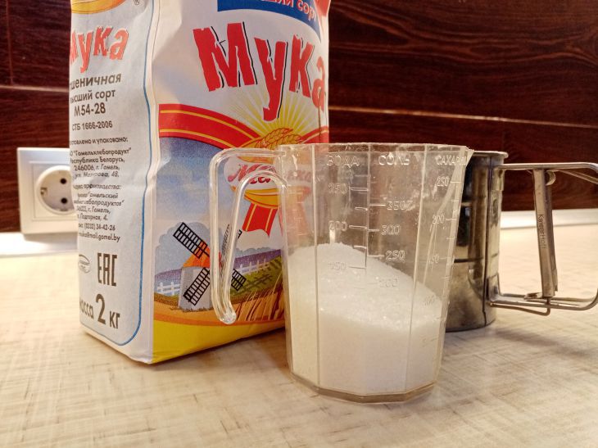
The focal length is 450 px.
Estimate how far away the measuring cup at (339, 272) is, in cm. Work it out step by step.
Endpoints: (210, 272), (451, 272)
True span ≈ 10.0 cm
Span in pixels = 451 − 210 = 241 px
Depth = focal length × true span / span in pixels = 450 × 10.0 / 241 = 18.7 cm
